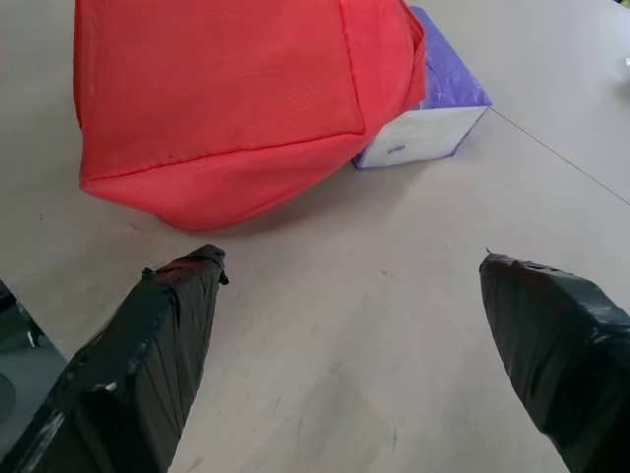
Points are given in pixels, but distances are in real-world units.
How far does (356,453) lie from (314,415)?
0.022m

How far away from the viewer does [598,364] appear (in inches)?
2.38

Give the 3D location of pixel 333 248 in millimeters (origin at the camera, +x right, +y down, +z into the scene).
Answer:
(12, 6, 198)

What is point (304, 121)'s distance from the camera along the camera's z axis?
15.7 cm

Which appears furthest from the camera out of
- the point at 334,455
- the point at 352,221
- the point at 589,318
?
the point at 352,221

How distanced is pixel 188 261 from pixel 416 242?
14.8 cm

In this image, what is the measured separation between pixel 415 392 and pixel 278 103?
5.40 inches

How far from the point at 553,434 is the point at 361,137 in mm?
125

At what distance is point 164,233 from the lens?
0.187 m

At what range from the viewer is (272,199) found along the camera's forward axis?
0.183 m

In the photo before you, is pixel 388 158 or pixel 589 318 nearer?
pixel 589 318

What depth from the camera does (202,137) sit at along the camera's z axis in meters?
0.147

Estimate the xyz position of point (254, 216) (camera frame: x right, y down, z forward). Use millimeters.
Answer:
(-27, -10, 191)

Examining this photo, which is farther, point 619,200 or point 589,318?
point 619,200

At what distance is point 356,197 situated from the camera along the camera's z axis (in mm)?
220

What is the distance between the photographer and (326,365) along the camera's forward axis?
170 millimetres

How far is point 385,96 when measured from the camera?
172 mm

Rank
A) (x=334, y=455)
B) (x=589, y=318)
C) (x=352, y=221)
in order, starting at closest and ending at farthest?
(x=589, y=318)
(x=334, y=455)
(x=352, y=221)

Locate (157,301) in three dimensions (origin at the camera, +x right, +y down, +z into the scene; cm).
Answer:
(-2.6, 1.1, 6.6)

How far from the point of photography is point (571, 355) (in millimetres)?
65

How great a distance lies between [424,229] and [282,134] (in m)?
0.105

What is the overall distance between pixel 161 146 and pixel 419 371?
14.5 cm
